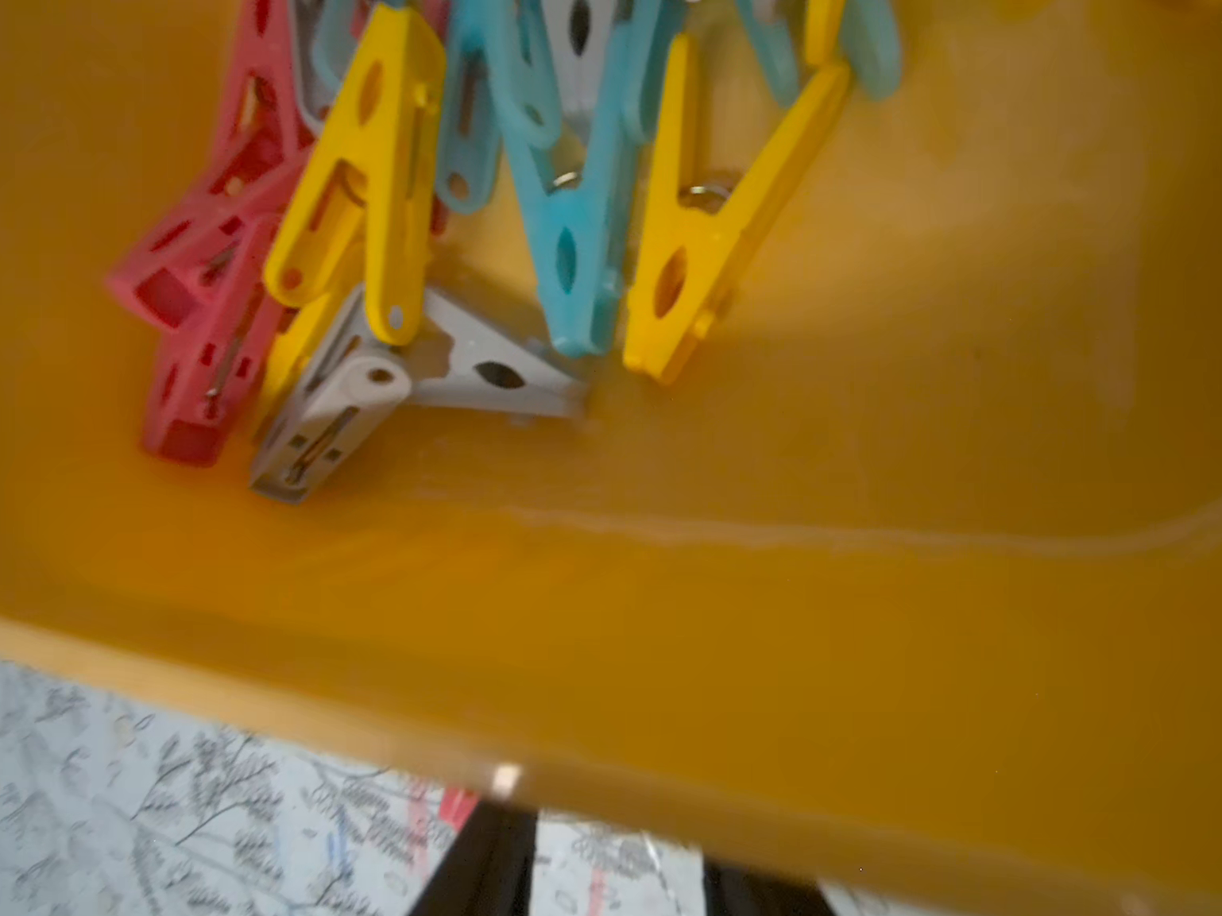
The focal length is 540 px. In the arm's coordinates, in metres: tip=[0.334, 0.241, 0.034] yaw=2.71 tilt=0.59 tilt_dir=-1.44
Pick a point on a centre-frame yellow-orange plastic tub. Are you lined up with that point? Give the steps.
Centre-frame yellow-orange plastic tub: at (1104, 498)
Going straight down, the gripper lands at: (650, 735)
Gap right in the image ≈ 0.077 m
Gap up in the image ≈ 0.049 m
Image right, in the arm's axes = (cos(yaw), sin(yaw)) = (cos(2.71), sin(2.71)) = (-0.908, 0.418)
Image up, in the arm's axes = (-sin(yaw), cos(yaw)) = (-0.418, -0.908)
Move = gap right × image right + gap up × image up = 0.077 × (-0.908, 0.418) + 0.049 × (-0.418, -0.908) = (-0.090, -0.012) m
Goal = tip + move = (0.334, 0.241) + (-0.090, -0.012) = (0.244, 0.229) m
Length of the move = √((-0.090)² + (-0.012)²) = 0.091 m
Lined up (within 0.02 m)? 0.091 ≥ 0.02, so no
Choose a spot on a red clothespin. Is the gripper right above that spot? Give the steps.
Red clothespin: at (209, 369)
Going straight down, the gripper lands at: (650, 735)
Gap right in the image ≈ -0.093 m
Gap up in the image ≈ 0.073 m
Image right, in the arm's axes = (cos(yaw), sin(yaw)) = (cos(2.71), sin(2.71)) = (-0.908, 0.418)
Image up, in the arm's axes = (-sin(yaw), cos(yaw)) = (-0.418, -0.908)
Move = gap right × image right + gap up × image up = -0.093 × (-0.908, 0.418) + 0.073 × (-0.418, -0.908) = (0.054, -0.105) m
Goal = tip + move = (0.334, 0.241) + (0.054, -0.105) = (0.388, 0.136) m
Length of the move = √(0.054² + (-0.105)²) = 0.118 m
Lined up (within 0.02 m)? 0.118 ≥ 0.02, so no
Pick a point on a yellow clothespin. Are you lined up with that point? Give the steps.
Yellow clothespin: at (697, 246)
Going straight down, the gripper lands at: (650, 735)
Gap right in the image ≈ 0.013 m
Gap up in the image ≈ 0.089 m
Image right, in the arm's axes = (cos(yaw), sin(yaw)) = (cos(2.71), sin(2.71)) = (-0.908, 0.418)
Image up, in the arm's axes = (-sin(yaw), cos(yaw)) = (-0.418, -0.908)
Move = gap right × image right + gap up × image up = 0.013 × (-0.908, 0.418) + 0.089 × (-0.418, -0.908) = (-0.049, -0.075) m
Goal = tip + move = (0.334, 0.241) + (-0.049, -0.075) = (0.285, 0.166) m
Length of the move = √((-0.049)² + (-0.075)²) = 0.090 m
Lined up (within 0.02 m)? 0.090 ≥ 0.02, so no
